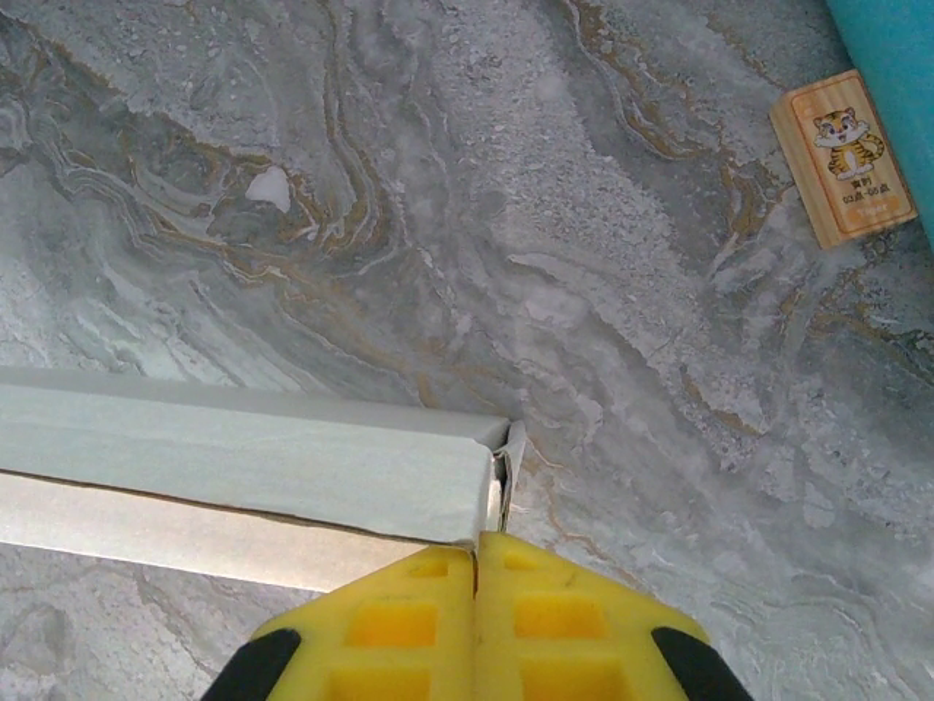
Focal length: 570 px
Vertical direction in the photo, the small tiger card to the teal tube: up.
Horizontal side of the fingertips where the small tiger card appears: right
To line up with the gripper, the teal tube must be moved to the left in this image.
